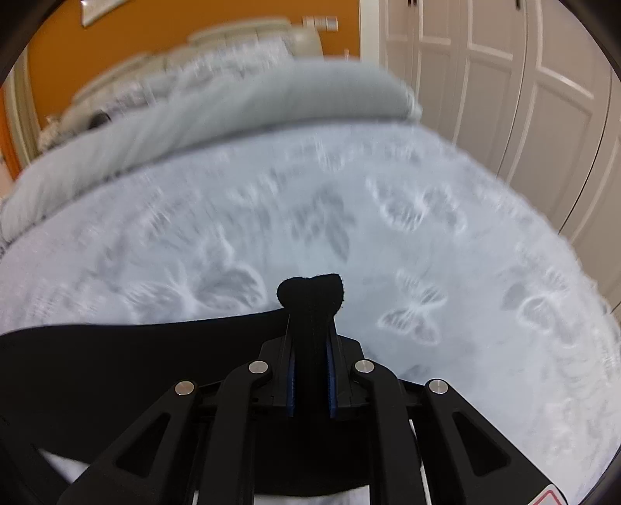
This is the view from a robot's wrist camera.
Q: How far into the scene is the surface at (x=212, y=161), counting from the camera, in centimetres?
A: 40.1 cm
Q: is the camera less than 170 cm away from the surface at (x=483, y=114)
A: yes
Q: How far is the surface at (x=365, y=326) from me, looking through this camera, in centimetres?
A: 18.0 cm
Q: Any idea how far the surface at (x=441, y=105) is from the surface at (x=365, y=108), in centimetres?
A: 97.4 cm
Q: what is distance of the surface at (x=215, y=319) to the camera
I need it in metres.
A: 0.173 m
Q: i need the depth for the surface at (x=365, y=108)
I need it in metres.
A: 0.464 m
